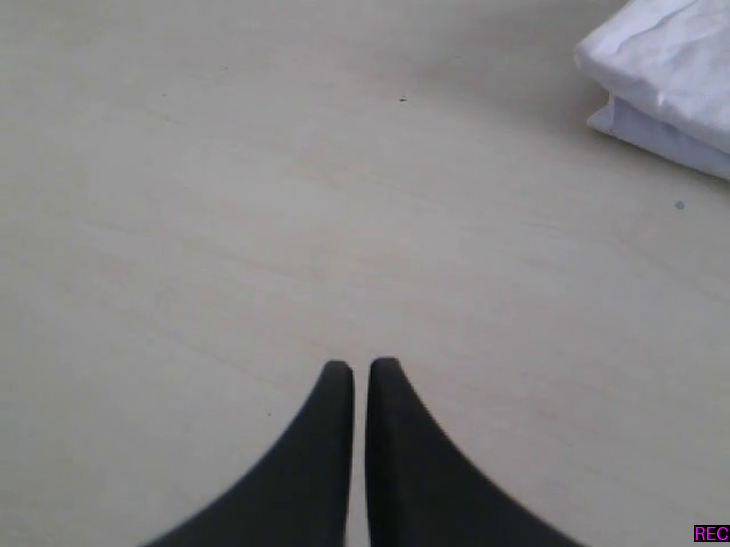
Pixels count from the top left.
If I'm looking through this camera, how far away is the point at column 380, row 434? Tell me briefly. Its depth is about 3.4 in.
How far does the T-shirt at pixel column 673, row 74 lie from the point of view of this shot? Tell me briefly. I'd say 10.7 in.
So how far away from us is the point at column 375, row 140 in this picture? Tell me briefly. I'd say 13.5 in.
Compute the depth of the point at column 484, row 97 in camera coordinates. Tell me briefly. About 13.6 in from the camera.
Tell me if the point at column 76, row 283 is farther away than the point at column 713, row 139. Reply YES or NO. YES
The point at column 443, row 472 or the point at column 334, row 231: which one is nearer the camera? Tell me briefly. The point at column 443, row 472 is the nearer one.
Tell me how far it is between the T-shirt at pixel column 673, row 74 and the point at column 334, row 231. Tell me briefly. About 7.3 in, straight-line.
